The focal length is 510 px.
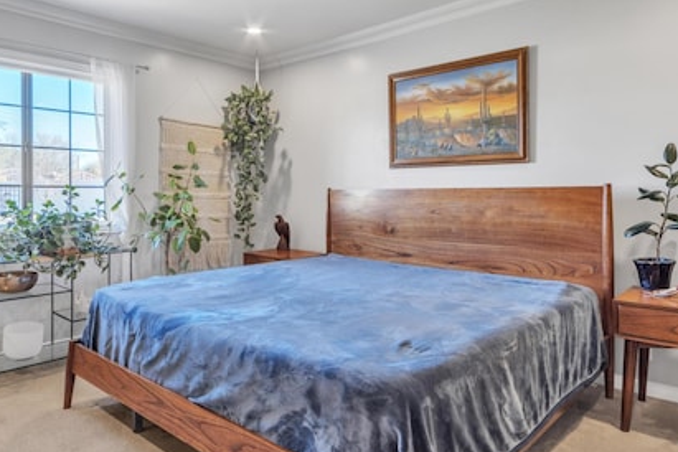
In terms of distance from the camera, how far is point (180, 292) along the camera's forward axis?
266 cm

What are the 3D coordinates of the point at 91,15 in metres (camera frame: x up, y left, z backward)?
(1.67, 1.97, -3.72)

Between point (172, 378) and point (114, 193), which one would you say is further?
point (114, 193)

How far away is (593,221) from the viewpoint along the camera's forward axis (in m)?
3.27

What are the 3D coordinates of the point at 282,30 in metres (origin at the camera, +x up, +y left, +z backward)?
(1.71, 0.50, -4.29)

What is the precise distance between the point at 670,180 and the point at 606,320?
2.85ft

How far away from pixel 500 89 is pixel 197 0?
90.0 inches

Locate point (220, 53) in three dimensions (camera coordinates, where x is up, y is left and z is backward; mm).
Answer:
(1708, 1184, -4800)

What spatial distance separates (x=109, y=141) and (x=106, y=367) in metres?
2.13

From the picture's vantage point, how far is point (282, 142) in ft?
16.6

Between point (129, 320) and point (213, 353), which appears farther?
point (129, 320)

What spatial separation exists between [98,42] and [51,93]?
0.57 metres

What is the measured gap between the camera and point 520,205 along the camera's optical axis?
352 cm

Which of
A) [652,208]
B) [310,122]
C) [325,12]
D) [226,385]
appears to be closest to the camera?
[226,385]

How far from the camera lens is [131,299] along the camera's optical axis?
99.0 inches

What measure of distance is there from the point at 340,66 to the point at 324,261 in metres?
1.84

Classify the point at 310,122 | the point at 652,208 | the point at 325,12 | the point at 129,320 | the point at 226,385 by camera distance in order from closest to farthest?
the point at 226,385 < the point at 129,320 < the point at 652,208 < the point at 325,12 < the point at 310,122

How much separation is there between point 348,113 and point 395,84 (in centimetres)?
53

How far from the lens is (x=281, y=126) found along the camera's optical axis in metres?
5.07

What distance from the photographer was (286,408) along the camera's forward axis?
174 cm

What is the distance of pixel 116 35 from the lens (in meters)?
3.95

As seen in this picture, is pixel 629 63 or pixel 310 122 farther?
pixel 310 122

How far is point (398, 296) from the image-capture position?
2.78 meters
